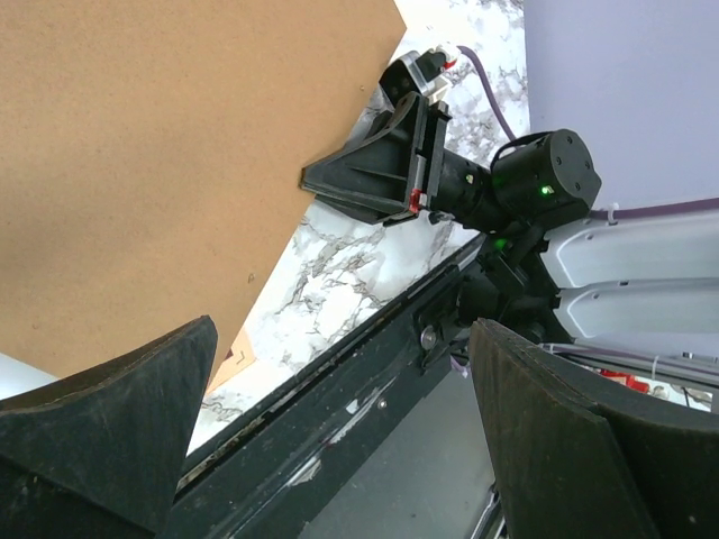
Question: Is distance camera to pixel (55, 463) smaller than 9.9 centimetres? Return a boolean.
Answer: True

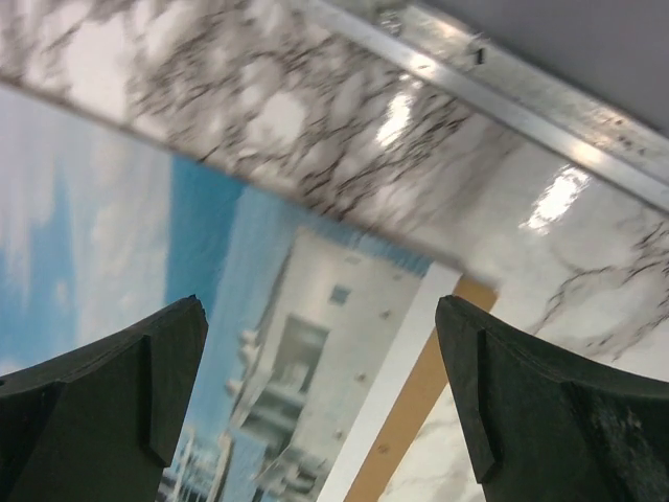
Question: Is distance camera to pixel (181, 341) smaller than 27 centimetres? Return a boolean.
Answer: True

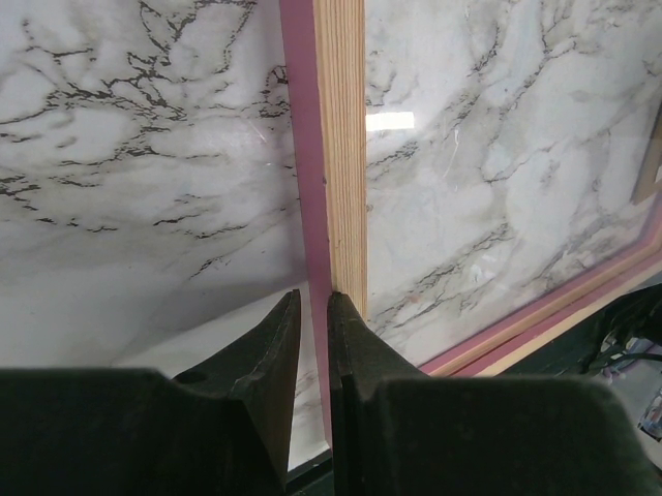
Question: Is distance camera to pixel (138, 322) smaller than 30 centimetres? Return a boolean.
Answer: True

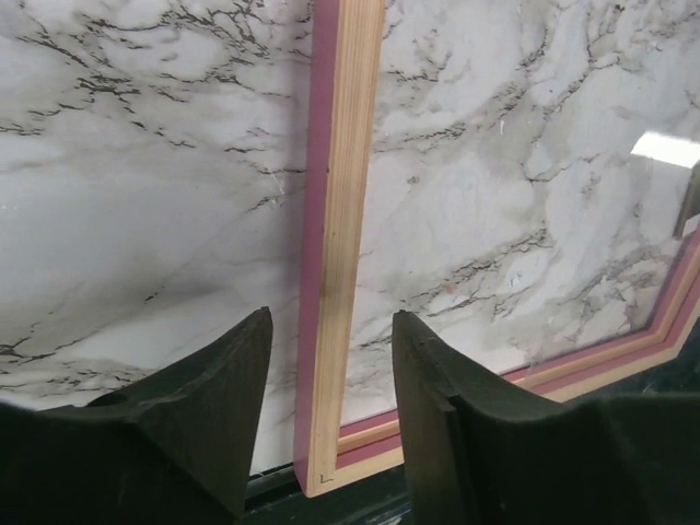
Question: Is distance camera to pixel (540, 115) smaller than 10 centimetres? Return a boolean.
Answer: False

